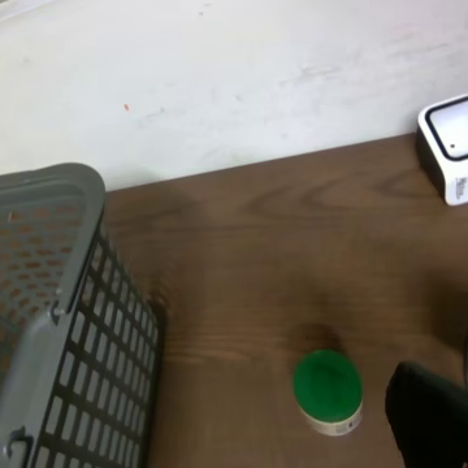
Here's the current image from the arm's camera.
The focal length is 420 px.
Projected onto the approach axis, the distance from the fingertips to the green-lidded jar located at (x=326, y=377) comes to 240 mm.
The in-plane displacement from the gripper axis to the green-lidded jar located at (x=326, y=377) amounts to 140 mm to the right and 236 mm down.
